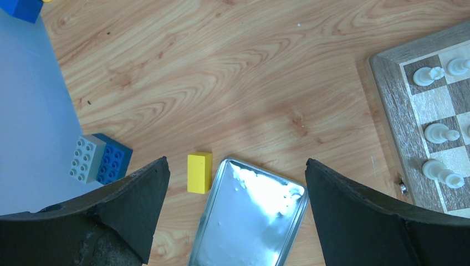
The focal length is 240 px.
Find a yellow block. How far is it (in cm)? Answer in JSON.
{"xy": [199, 159], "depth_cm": 30.4}
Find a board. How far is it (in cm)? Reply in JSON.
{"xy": [415, 106], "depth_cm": 23.6}
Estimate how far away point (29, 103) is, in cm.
35.0
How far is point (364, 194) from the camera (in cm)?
9.0
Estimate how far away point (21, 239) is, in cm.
4.9
